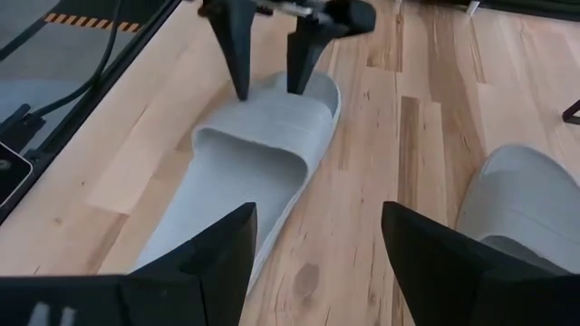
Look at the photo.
depth of the strap at pixel <263, 122> - 23 cm.
which nearer the surface at <468, 138> vs the surface at <363, 41> - The surface at <468, 138>.
the surface at <476, 90> z-depth - 34 cm.
